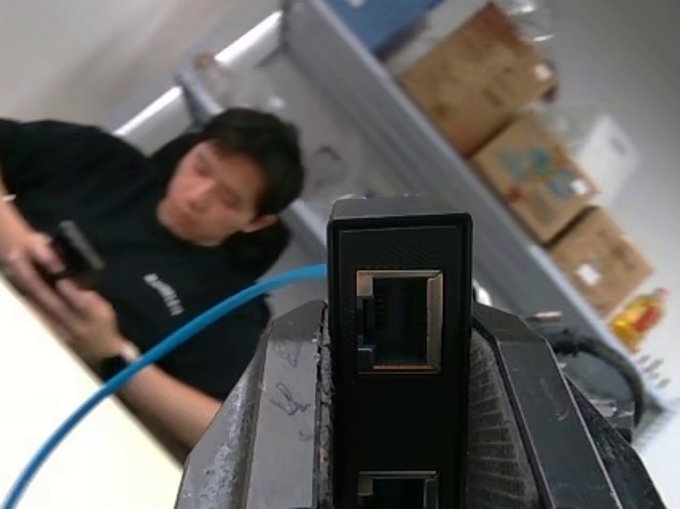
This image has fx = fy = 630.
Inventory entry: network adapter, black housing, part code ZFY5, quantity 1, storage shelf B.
How far from the small black box at [400, 398] is the surface at [367, 457]?
Approx. 0.010 m

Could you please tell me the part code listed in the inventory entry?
The part code listed is ZFY5.

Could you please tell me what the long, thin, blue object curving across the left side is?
A blue cable

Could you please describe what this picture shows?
A gripper holds a black device with a network port in front of a tilted view of a person in a black shirt, a blue cable, and a shelf with cardboard boxes.

Range to the surface at [367, 457]?
Approx. 0.088 m

At what distance from the camera does the small black box at [400, 398] appear?
Approx. 0.087 m

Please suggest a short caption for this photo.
Gripper holding a black networking device

